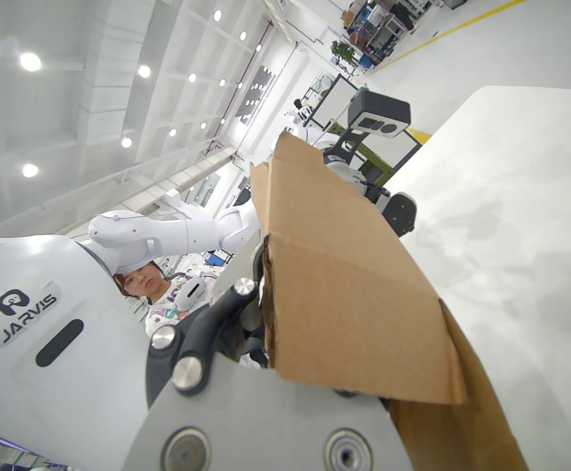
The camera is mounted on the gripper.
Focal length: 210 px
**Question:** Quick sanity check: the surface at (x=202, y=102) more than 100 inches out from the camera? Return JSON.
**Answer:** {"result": true}

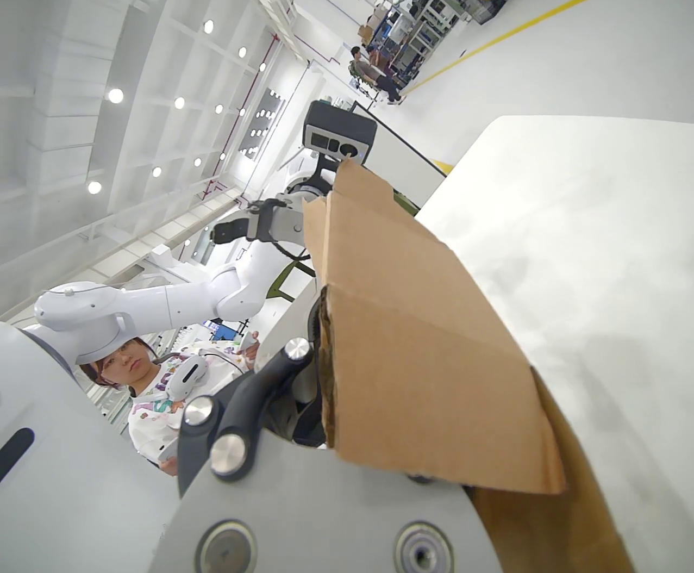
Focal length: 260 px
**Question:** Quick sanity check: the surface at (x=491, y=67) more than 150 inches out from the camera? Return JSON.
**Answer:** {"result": false}

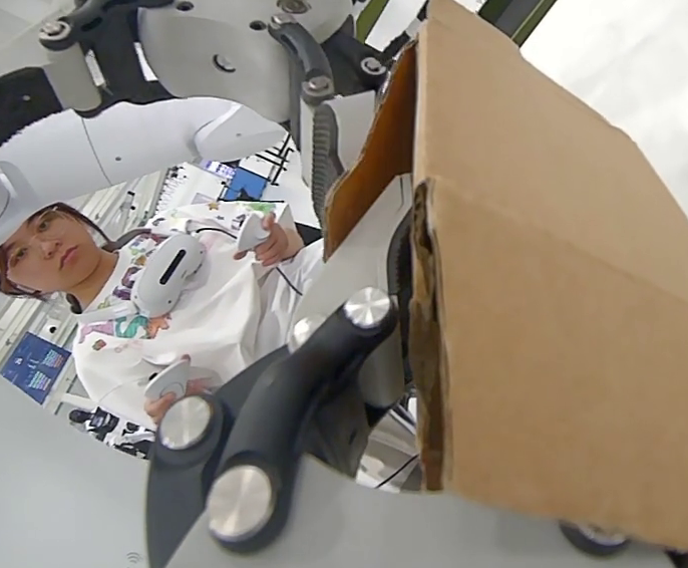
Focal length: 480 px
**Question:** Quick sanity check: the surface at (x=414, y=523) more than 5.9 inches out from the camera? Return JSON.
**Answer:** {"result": false}

